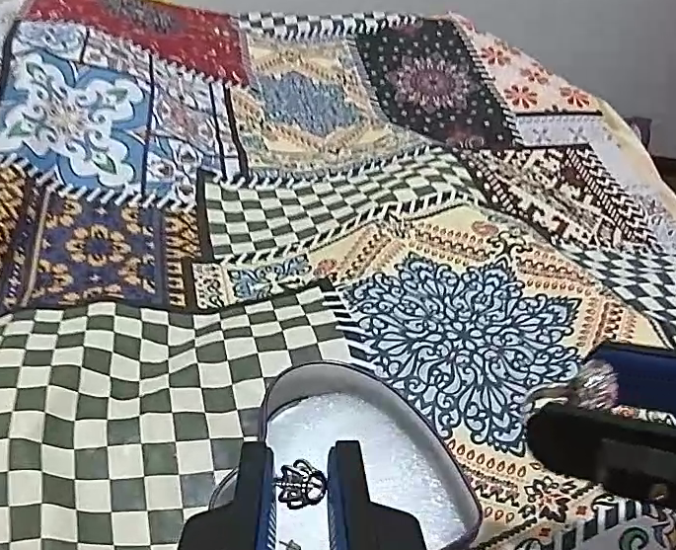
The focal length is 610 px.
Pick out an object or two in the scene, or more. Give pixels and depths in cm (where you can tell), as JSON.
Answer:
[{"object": "heart-shaped tin", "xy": [408, 463], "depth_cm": 22.7}, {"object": "small dark crown-shaped jewel", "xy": [301, 483]}, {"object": "patchwork bedspread", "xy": [126, 424], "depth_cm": 24.3}]

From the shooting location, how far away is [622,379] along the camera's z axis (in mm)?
152

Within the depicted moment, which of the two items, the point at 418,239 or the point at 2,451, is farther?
the point at 418,239

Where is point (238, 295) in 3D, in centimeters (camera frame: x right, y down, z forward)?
(-5.8, 1.2, 34.8)

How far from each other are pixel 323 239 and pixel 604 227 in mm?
301

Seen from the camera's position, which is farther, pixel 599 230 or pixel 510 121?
pixel 510 121

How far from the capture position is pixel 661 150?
198.1 cm

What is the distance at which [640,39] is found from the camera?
1622 millimetres

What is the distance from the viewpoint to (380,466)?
225 millimetres

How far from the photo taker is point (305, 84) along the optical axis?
2.108ft

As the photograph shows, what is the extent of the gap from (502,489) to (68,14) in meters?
0.539

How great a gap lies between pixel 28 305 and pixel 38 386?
0.082m

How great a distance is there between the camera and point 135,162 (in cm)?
43.2

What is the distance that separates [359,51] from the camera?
70.6 cm

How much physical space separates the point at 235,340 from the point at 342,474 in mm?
196

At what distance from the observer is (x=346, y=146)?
547 mm

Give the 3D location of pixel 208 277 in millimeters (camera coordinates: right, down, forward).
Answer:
(-78, 1, 363)

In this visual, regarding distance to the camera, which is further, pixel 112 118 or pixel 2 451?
pixel 112 118
